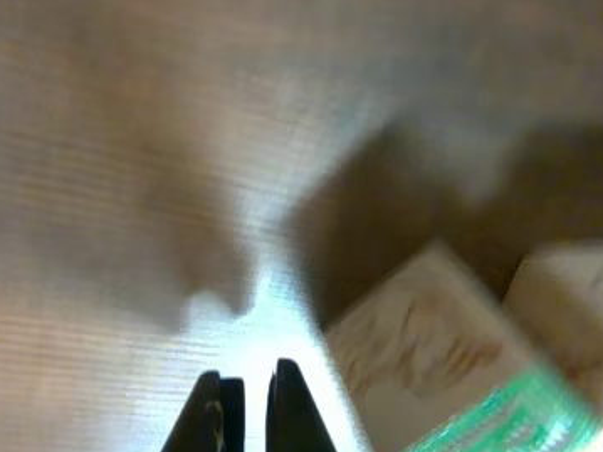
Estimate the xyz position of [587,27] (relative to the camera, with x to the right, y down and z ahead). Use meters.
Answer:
(0.045, -0.032, 0.092)

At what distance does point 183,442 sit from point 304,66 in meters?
0.06

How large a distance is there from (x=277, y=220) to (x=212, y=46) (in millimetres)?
32

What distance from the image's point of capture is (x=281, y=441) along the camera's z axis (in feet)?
0.24

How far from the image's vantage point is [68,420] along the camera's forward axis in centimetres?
10.7

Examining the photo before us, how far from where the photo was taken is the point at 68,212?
0.08m

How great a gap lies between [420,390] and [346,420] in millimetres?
46

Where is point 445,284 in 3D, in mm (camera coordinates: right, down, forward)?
(25, 10, 102)

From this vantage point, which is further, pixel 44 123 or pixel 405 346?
pixel 405 346

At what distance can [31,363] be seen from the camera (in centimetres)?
9.6

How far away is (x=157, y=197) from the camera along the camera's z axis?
0.09 m

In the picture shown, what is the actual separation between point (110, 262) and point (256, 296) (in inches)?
1.11

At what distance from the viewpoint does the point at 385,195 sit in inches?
3.87

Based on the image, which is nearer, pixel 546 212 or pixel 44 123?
pixel 44 123

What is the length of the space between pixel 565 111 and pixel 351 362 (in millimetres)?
58

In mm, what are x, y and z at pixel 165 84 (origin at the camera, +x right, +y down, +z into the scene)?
(-19, -20, 76)

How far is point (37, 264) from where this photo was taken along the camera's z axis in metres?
0.09

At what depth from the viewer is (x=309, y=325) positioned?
11.1 cm

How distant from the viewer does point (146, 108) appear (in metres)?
0.08

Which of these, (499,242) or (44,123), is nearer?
(44,123)
